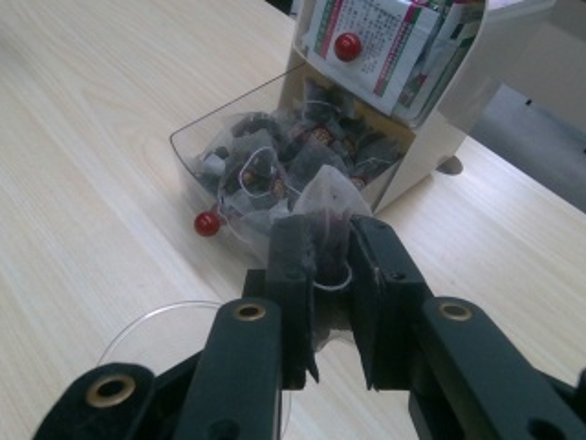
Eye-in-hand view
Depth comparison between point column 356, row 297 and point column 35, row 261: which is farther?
Point column 35, row 261, by depth.
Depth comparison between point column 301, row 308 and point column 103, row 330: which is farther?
Point column 103, row 330, by depth.
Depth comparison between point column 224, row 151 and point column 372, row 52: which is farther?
Point column 224, row 151, by depth.
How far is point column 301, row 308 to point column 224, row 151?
They're about 0.239 m apart.
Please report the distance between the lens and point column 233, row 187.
Close to 0.267 m.
